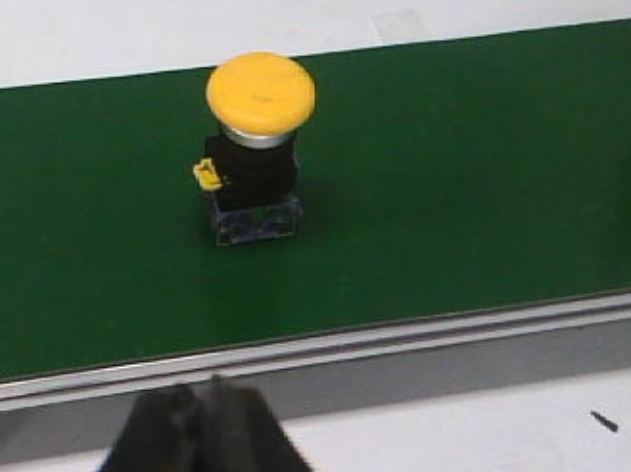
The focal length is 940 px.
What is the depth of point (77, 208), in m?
0.390
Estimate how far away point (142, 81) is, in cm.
43.4
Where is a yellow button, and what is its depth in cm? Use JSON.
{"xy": [261, 94], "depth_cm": 33.4}
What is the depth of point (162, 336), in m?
0.354
